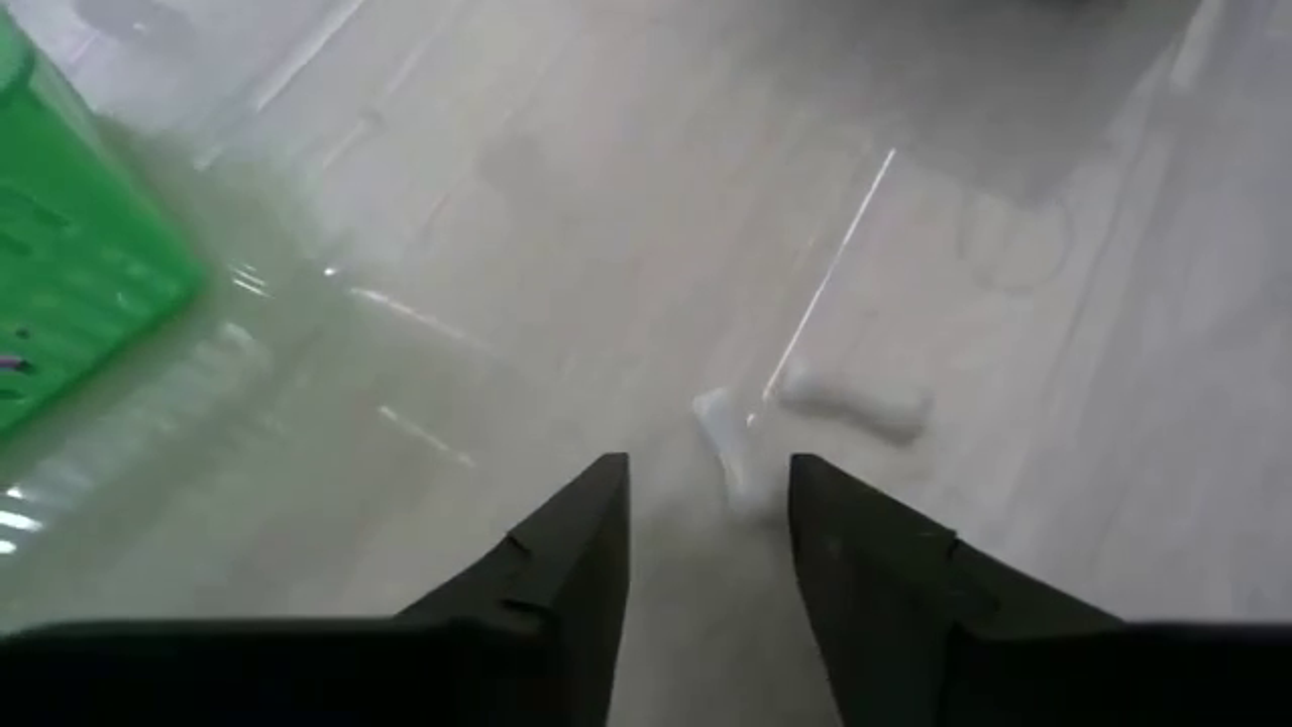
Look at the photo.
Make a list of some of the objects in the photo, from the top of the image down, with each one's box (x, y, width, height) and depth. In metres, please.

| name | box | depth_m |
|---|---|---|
| clear plastic sheet | [0, 0, 1292, 725] | 0.122 |
| green plastic basket | [0, 8, 204, 430] | 0.122 |
| small white plastic piece | [777, 361, 158, 83] | 0.114 |
| small white plastic piece | [692, 388, 91, 135] | 0.112 |

